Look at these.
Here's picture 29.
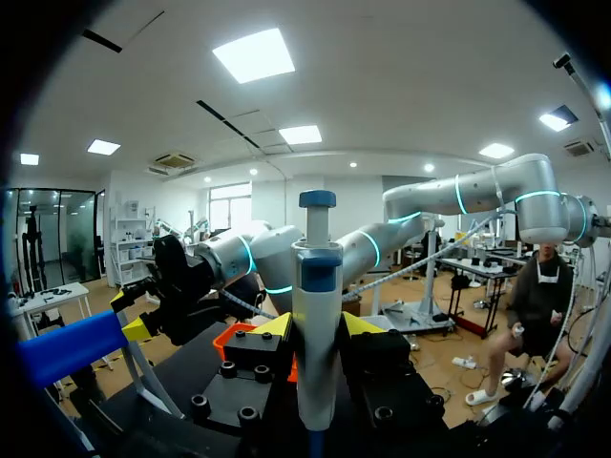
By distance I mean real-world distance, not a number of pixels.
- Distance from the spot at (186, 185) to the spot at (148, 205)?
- 1.61 metres
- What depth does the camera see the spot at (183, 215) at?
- 5.07 metres
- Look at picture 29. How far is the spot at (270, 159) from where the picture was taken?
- 3.80 metres
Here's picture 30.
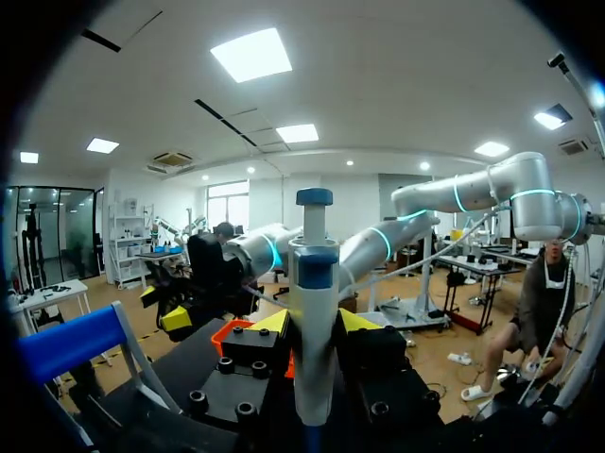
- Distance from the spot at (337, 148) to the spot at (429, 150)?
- 1.90 metres
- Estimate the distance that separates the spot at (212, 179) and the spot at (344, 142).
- 3.92 metres
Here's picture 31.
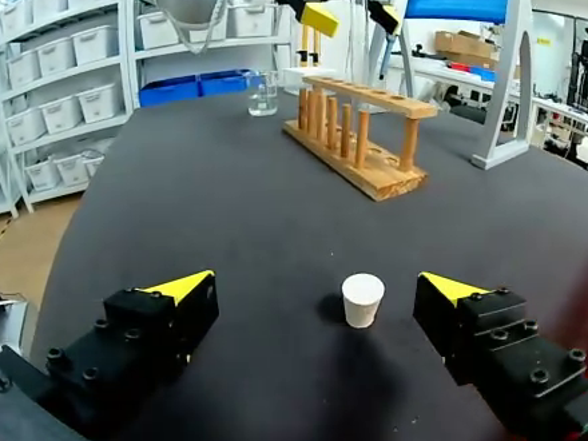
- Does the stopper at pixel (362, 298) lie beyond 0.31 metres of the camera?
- no
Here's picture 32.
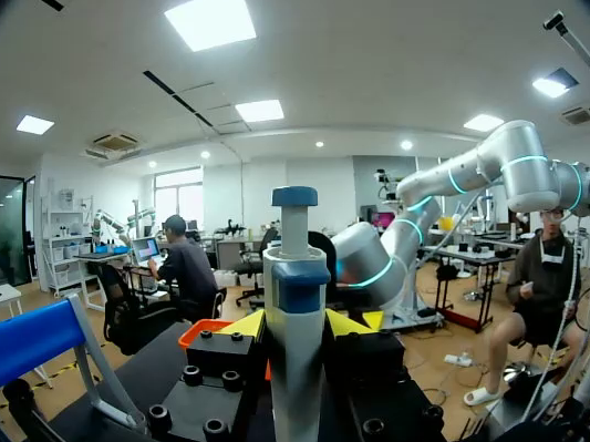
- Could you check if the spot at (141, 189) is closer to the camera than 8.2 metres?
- yes
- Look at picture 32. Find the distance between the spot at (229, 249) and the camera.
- 3.95 metres
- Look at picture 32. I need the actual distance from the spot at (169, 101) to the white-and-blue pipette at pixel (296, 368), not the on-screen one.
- 3.13 metres
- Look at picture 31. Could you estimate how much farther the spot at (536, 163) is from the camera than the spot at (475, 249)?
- 0.12 metres
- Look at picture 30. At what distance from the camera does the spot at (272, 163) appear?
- 4.27 metres
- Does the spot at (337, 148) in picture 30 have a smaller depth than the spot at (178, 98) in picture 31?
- no
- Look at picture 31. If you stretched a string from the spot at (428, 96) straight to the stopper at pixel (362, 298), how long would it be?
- 3.61 metres
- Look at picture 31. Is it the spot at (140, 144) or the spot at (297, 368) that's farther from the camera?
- the spot at (140, 144)
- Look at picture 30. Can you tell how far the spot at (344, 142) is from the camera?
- 3.36 metres
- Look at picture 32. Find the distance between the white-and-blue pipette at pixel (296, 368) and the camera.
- 0.09 metres
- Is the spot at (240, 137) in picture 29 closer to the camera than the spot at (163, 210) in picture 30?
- yes
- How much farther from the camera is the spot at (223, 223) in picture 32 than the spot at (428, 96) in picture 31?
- 2.40 metres
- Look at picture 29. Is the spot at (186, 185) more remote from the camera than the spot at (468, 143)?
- yes
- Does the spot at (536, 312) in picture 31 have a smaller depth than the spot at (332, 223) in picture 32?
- yes
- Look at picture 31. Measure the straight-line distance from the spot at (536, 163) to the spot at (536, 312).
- 0.31 metres
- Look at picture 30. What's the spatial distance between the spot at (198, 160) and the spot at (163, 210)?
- 1.85 metres
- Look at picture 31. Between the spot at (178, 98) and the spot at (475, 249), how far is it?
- 1.87 metres
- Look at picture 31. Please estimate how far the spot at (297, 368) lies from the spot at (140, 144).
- 0.43 metres
